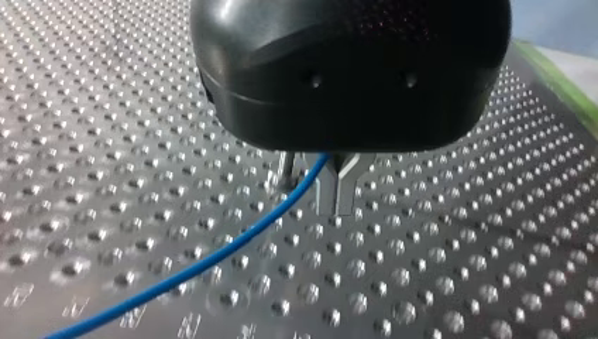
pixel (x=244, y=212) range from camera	21 cm
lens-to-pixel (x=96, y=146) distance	24 cm
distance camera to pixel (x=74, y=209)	19 cm
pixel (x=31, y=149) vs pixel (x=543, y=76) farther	pixel (x=543, y=76)
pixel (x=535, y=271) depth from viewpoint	21 cm
